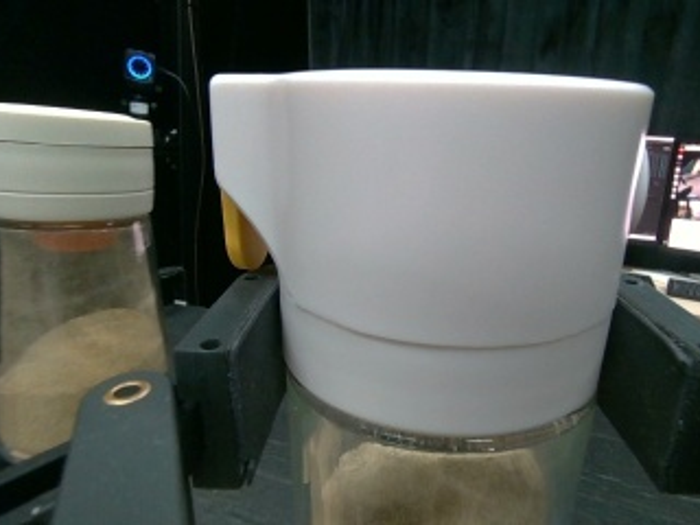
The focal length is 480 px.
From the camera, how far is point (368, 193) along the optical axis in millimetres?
62

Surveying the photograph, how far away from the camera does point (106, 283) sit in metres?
0.170

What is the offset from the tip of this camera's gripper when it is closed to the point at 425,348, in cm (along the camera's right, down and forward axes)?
(-0.8, 0.6, -4.4)

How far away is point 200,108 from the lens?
1255 millimetres

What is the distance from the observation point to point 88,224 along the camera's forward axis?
161 mm

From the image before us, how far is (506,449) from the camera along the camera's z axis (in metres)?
0.072

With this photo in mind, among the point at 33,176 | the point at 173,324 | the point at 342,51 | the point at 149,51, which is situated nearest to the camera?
the point at 33,176

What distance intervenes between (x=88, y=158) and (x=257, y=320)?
0.353 feet

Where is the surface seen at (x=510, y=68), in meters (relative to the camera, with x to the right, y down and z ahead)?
(0.710, -0.854, 2.034)

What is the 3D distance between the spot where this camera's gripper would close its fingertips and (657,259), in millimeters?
2014

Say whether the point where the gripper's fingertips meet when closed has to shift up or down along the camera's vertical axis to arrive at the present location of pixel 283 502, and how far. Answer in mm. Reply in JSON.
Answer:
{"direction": "down", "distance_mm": 80}

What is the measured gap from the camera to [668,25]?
67.07 inches

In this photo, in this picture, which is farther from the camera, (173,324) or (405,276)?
(173,324)

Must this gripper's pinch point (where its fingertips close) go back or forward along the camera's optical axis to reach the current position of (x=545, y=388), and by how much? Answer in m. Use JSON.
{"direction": "back", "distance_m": 0.041}

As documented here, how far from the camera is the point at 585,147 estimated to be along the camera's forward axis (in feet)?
0.191

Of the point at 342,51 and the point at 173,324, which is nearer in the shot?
the point at 173,324

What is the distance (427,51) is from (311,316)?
2369 mm

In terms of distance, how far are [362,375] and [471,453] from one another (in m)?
0.021

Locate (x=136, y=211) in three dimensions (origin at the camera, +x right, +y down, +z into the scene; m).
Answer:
(-0.073, -0.018, 0.170)

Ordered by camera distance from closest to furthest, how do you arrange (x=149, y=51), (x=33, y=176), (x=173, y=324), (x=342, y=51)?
(x=33, y=176) → (x=173, y=324) → (x=149, y=51) → (x=342, y=51)

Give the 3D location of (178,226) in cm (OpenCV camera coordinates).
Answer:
(-45.8, -9.7, 132.8)

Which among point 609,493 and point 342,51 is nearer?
point 609,493

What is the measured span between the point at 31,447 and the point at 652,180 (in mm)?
1968

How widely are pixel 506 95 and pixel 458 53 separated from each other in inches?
91.49

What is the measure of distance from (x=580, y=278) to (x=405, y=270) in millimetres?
26

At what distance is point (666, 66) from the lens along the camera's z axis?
1723 mm

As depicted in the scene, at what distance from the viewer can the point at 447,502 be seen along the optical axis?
74mm
